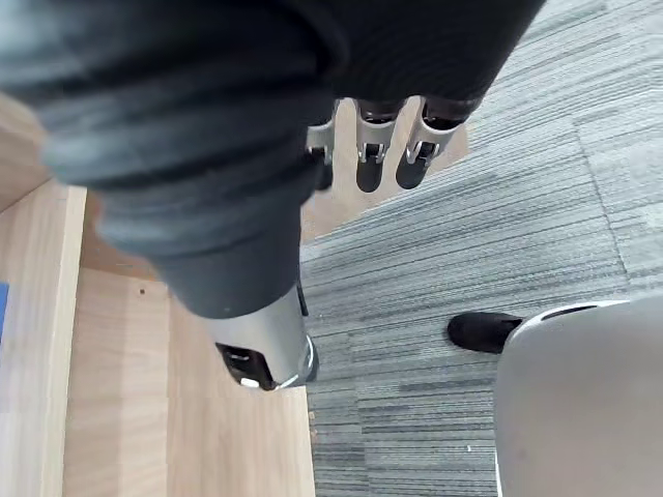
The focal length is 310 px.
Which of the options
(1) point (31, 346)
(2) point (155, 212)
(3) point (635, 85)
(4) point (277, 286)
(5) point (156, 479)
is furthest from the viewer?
(5) point (156, 479)

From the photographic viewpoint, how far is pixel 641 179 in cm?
48.9

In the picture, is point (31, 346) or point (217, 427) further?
point (217, 427)

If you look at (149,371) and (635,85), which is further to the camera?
(149,371)

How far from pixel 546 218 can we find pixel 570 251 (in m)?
0.066

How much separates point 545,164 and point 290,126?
0.660m

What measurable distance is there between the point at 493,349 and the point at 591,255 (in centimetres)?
21.8

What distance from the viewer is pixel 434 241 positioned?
62.9cm

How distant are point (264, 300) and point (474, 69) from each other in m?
0.083

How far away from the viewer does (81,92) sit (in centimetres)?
5.5

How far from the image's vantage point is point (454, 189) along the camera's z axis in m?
0.631

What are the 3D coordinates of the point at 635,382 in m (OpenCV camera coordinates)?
(0.152, 0.059, 0.148)

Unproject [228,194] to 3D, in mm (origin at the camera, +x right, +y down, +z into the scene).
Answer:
(-21, -15, 71)

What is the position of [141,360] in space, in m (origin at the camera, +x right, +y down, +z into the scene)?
(-0.386, 0.213, 0.667)

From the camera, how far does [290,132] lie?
0.217ft

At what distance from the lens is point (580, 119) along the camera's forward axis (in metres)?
0.549

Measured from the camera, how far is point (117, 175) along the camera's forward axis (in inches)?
2.53

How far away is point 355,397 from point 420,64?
66.0cm

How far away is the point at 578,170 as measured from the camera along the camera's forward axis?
1.754 ft

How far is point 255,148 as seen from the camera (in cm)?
6.5

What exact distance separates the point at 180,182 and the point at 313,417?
702mm

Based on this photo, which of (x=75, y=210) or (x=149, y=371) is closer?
(x=75, y=210)

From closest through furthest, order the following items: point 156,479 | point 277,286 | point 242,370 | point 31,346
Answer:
point 277,286 → point 242,370 → point 31,346 → point 156,479
